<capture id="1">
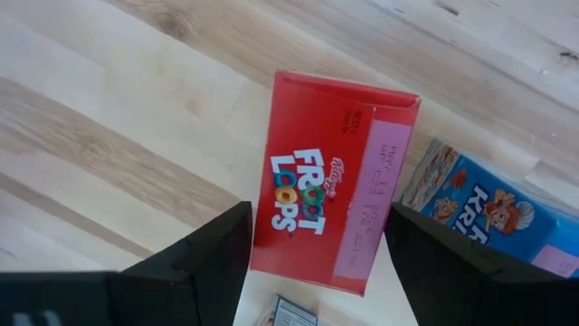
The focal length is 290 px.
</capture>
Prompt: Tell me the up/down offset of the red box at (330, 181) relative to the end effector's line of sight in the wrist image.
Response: That's 18 millimetres up, gripper frame.

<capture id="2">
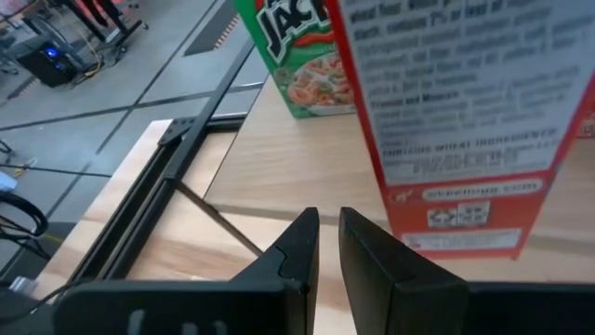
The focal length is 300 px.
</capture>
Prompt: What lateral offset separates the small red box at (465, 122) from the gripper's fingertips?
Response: 27 millimetres to the right, more or less.

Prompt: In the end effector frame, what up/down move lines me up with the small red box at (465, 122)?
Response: Estimate: 42 millimetres up.

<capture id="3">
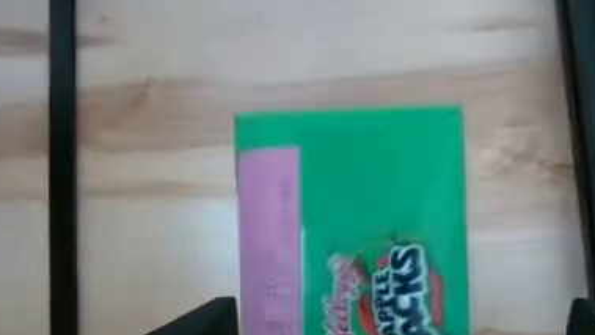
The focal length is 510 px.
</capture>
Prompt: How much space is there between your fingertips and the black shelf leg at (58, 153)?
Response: 183 millimetres.

